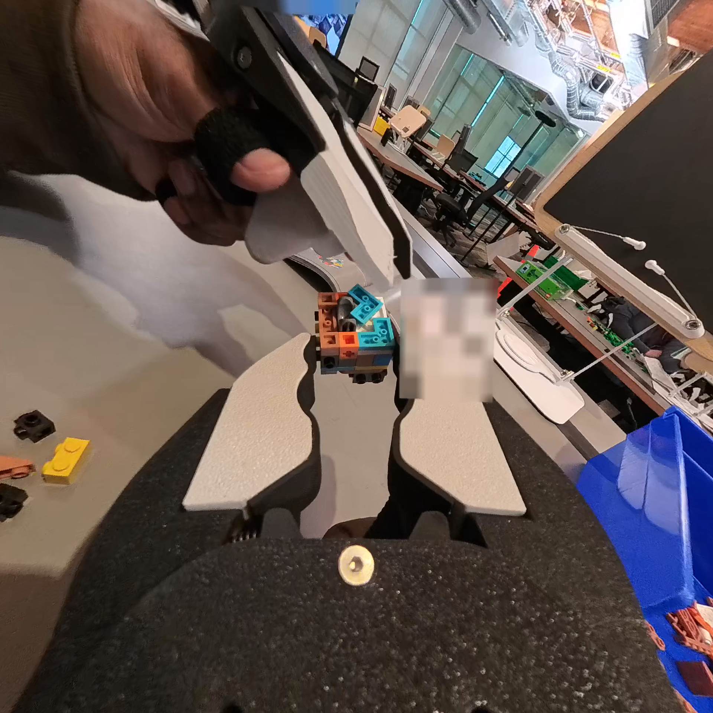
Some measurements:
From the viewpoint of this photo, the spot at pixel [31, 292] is 0.172 metres away.
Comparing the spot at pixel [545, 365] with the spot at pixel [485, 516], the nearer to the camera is the spot at pixel [485, 516].
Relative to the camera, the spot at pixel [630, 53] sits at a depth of 3.531 metres.
